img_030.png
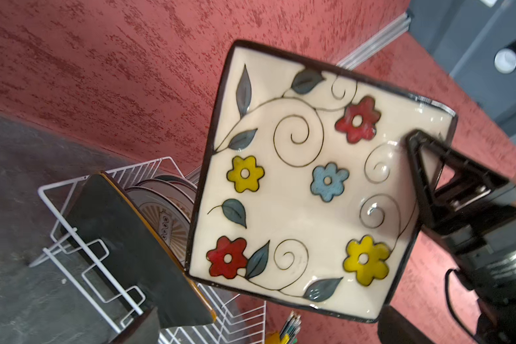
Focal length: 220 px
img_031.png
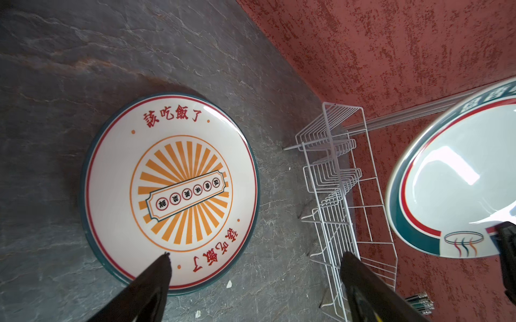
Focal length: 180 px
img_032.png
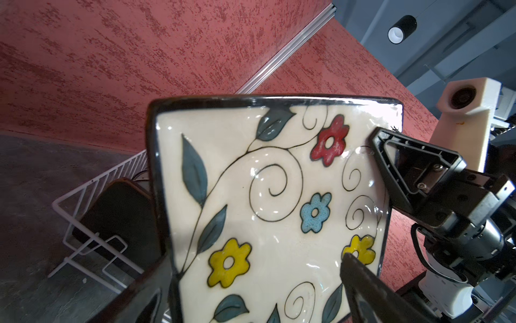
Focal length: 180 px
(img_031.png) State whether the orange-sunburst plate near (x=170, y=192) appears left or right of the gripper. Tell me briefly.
Left, no doubt.

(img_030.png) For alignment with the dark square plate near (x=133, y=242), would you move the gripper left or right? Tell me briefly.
Left, I think.

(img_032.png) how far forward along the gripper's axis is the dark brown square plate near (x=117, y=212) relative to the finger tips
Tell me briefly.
Close to 0.106 m.

